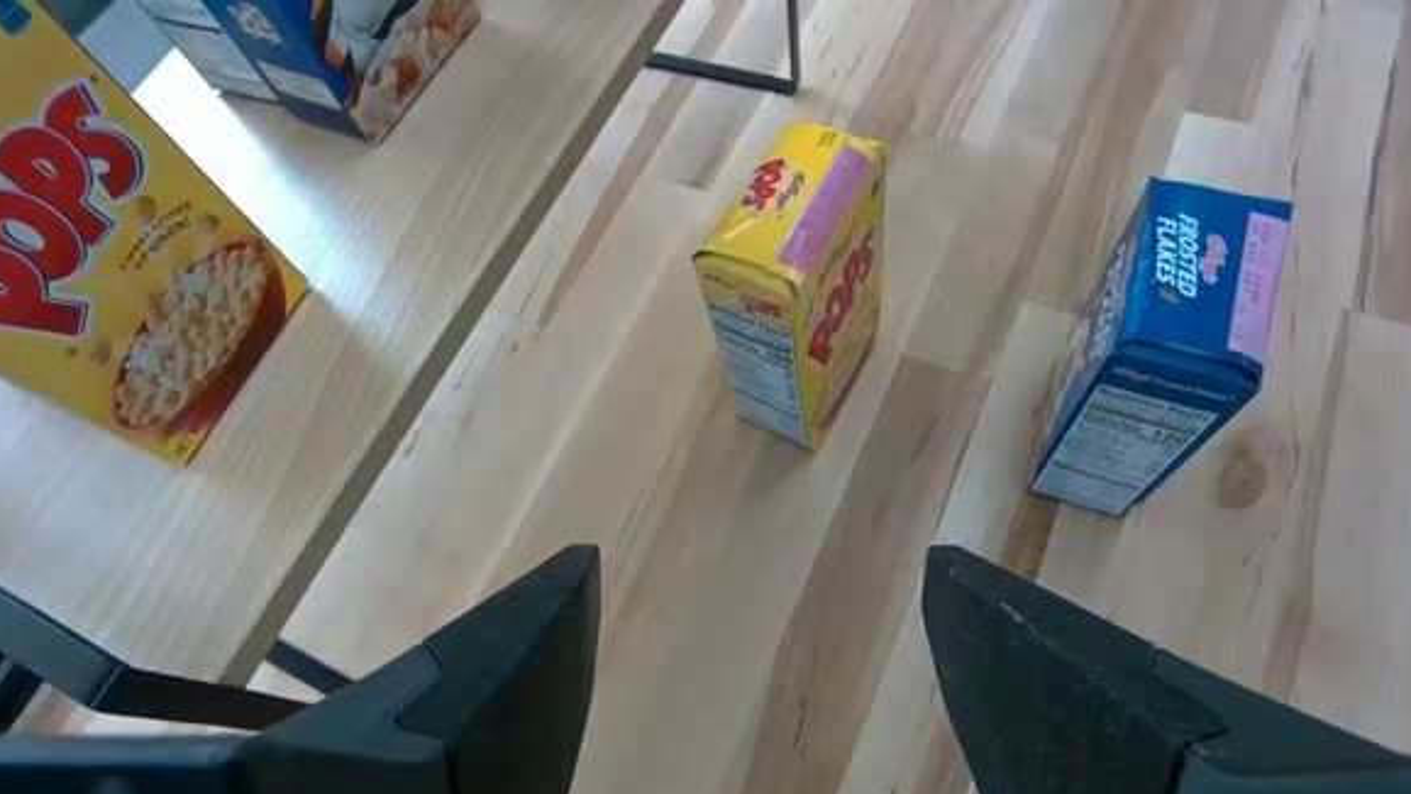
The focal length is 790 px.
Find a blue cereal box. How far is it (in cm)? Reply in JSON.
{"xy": [1165, 362], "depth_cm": 23.5}
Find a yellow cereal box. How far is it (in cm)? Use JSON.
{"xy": [106, 289], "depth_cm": 20.2}
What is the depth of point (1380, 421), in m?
0.337
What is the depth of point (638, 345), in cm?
40.9
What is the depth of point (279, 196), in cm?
28.2
